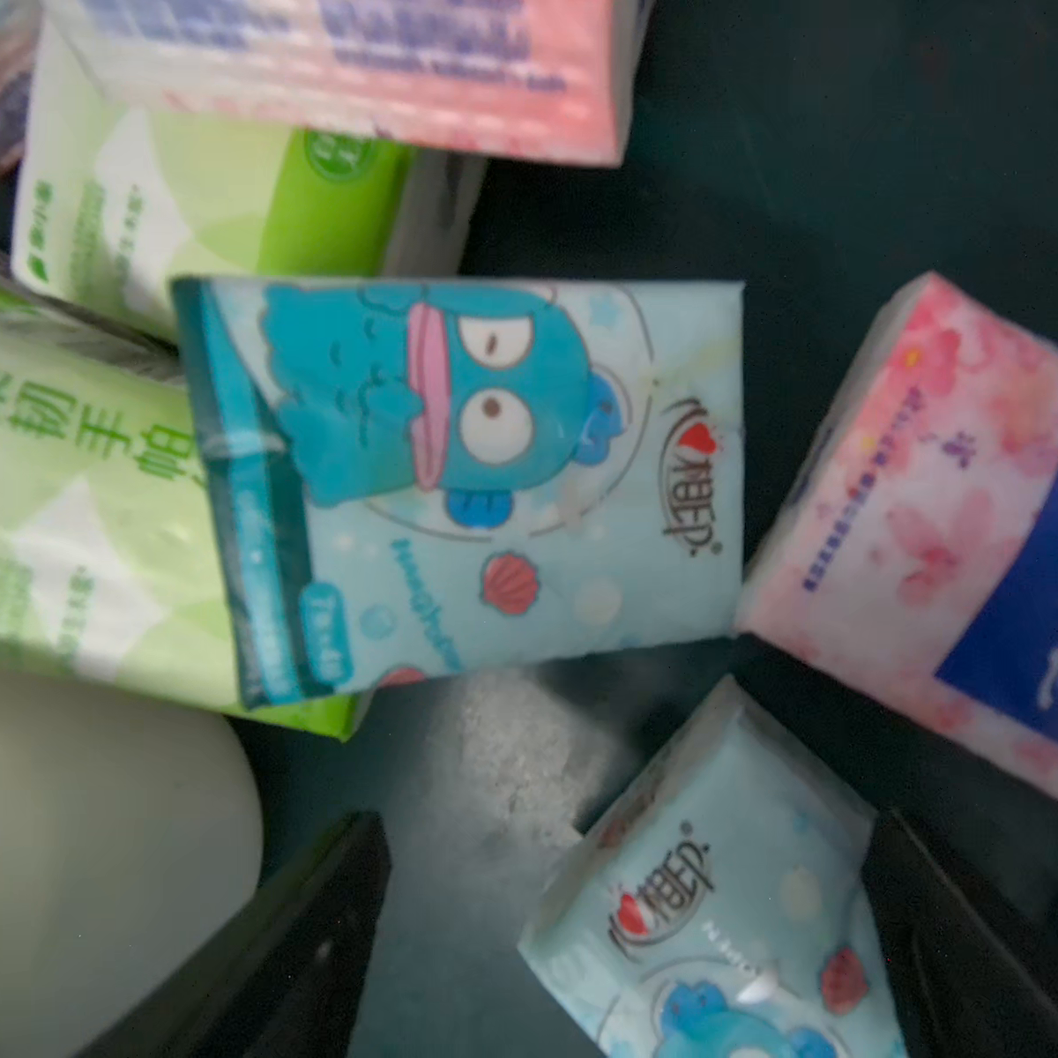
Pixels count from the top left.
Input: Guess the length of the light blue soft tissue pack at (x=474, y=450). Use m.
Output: around 0.071 meters
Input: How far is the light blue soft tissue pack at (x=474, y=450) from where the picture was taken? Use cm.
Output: Its depth is about 7.8 centimeters.
